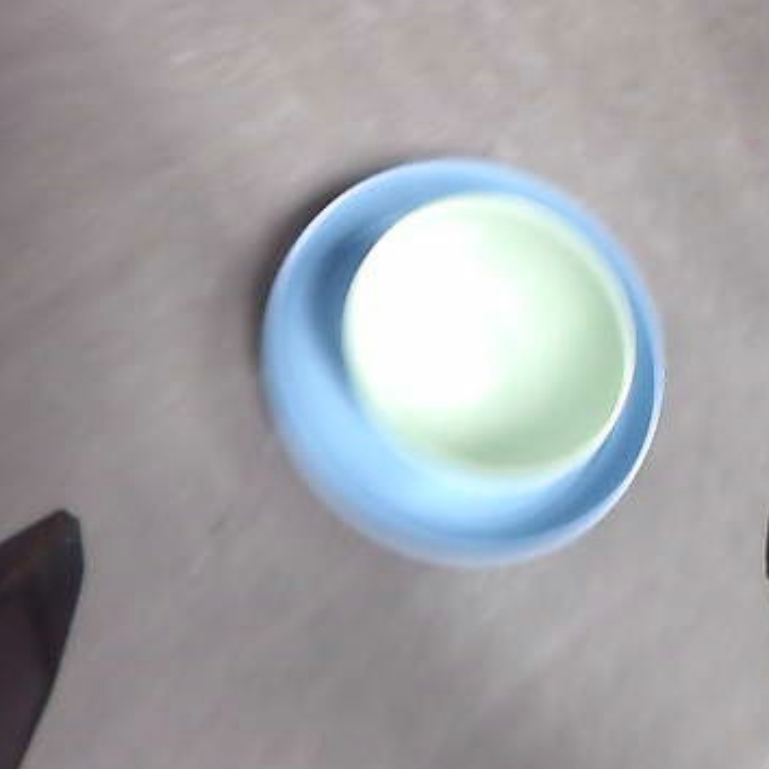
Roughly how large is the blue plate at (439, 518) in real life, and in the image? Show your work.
True size ≈ 19.9 cm
Endpoints: (317, 217), (607, 507)
Size in the image = √((607 - 317)² + (507 - 217)²) = 410 px
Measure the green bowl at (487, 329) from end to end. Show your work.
True size ≈ 13.6 cm
Endpoints: (358, 270), (624, 403)
Size in the image = √((624 - 358)² + (403 - 270)²) = 297 px
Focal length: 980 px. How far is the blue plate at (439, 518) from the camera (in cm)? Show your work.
Distance = focal length × true size / size in the image = 980 × 19.9 / 410 = 47.6 cm
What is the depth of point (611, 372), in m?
0.464
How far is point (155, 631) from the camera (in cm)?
42.8
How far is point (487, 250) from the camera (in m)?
0.491
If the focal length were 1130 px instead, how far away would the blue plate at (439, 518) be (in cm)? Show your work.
Distance = focal length × true size / size in the image = 1130 × 19.9 / 410 = 54.8 cm
